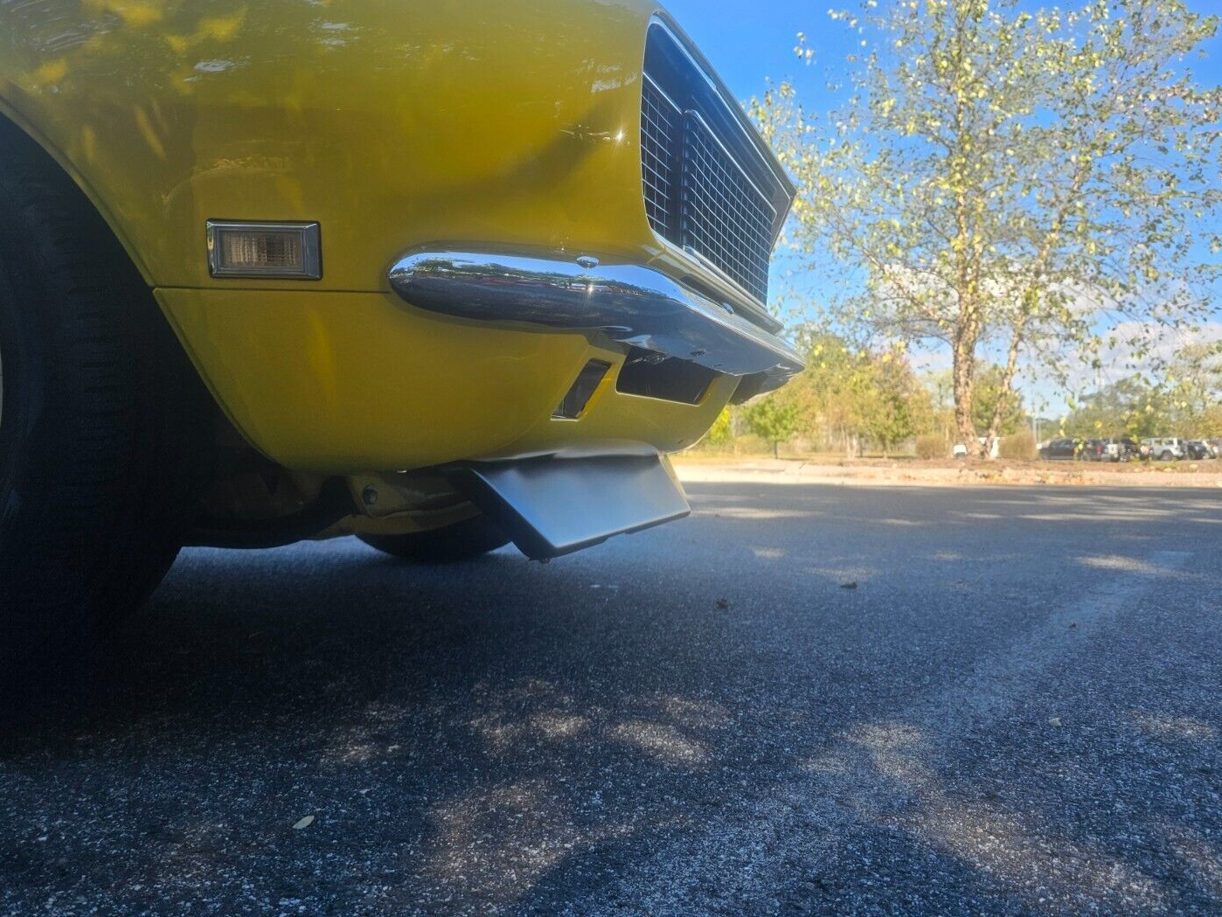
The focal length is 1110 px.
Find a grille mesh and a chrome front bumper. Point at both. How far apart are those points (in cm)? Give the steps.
Grille mesh: pixel (702, 194), depth ≈ 150.1 cm
Chrome front bumper: pixel (595, 309), depth ≈ 115.0 cm
Difference across the image ≈ 21.9 cm
Depth difference = 150.1 - 115.0 = 35.1 cm
Straight-line distance = √(difference across the image² + depth difference²) = √(21.9² + 35.1²) = 41.4 cm
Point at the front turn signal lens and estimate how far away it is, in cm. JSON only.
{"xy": [264, 250], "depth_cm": 109.1}
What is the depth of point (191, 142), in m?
1.080
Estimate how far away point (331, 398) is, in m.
1.116
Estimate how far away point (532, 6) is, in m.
1.150
